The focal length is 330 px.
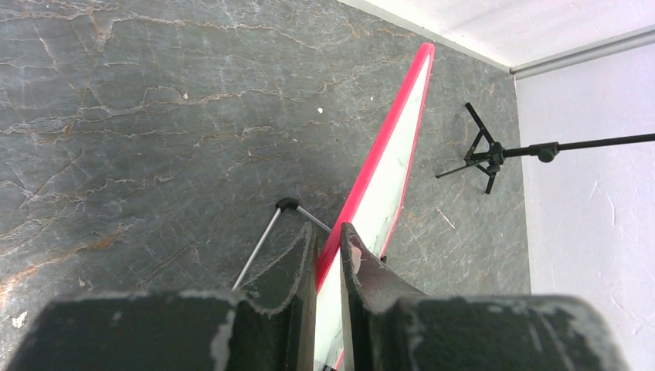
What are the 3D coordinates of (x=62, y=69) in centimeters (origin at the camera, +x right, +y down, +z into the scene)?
(-20.2, -8.8, 24.7)

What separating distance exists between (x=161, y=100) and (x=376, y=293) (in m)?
0.288

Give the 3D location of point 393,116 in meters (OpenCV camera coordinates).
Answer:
(0.033, -0.038, 0.179)

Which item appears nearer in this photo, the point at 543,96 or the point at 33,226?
the point at 33,226

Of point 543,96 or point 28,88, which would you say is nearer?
point 28,88

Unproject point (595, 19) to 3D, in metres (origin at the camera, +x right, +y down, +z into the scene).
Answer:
(0.492, -0.312, 0.619)

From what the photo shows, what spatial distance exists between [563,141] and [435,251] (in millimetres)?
488

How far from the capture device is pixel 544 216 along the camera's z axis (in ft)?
2.680

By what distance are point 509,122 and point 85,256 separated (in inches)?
32.79

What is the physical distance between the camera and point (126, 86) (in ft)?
0.896

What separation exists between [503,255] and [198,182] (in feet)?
2.194

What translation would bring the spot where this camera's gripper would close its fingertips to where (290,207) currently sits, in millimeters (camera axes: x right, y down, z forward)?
(-46, 5, 222)

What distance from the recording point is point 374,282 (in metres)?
0.081

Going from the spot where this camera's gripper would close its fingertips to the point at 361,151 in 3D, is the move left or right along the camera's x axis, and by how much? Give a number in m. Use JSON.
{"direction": "right", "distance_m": 0.041}

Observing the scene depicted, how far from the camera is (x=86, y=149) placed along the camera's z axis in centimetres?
25.4

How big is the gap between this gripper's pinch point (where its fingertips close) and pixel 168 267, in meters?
0.204

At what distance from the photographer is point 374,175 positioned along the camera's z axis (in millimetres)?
165

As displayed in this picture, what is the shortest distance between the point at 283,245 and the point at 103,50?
0.783 feet

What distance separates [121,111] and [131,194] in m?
0.068

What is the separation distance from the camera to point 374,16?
48.2 cm

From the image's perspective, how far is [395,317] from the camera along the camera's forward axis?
0.111 ft

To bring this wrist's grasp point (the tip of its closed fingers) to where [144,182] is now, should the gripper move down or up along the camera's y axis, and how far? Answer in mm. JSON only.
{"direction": "up", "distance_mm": 22}

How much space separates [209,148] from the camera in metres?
0.316

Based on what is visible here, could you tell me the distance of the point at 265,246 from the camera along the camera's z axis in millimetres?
350

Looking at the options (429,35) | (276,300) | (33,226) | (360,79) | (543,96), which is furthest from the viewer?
(543,96)

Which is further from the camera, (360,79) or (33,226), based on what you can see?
(360,79)

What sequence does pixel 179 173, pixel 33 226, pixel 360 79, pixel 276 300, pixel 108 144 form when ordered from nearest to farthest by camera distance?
pixel 276 300 < pixel 33 226 < pixel 108 144 < pixel 179 173 < pixel 360 79
